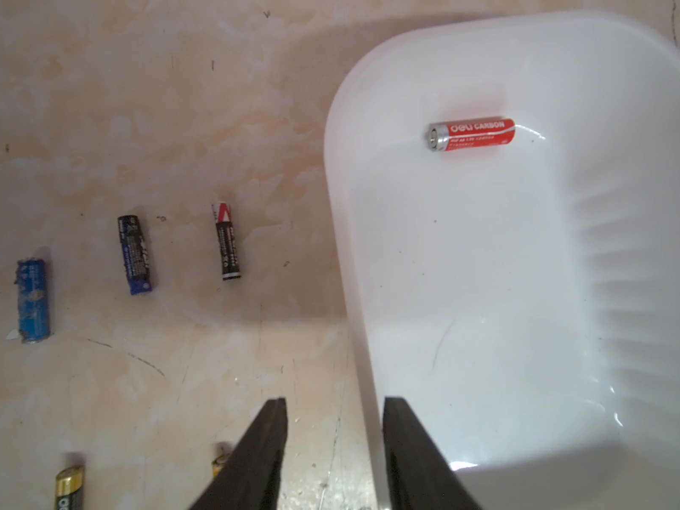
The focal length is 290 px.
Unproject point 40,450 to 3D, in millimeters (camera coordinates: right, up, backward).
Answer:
(-164, -100, -153)

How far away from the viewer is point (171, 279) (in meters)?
0.166

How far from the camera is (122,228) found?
0.158 m

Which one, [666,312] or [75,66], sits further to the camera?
[75,66]

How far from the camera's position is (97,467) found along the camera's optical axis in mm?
154

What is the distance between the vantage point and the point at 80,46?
0.575 feet

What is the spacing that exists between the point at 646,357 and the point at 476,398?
9.0cm

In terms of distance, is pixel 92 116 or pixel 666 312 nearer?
pixel 666 312

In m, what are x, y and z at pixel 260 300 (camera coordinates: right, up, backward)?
(-0.047, -0.025, -0.168)

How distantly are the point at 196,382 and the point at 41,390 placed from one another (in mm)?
85

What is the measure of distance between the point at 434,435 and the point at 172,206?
0.198 metres

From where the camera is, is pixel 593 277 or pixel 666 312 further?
pixel 593 277

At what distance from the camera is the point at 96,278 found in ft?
0.535

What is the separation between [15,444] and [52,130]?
16.9 centimetres

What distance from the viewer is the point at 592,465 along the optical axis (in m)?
0.170

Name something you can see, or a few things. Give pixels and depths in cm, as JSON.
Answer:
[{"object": "red battery", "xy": [471, 134], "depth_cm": 16.8}, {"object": "blue battery", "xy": [33, 302], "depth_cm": 15.1}]

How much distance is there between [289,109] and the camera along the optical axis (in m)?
0.181

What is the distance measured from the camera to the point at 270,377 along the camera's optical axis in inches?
6.47
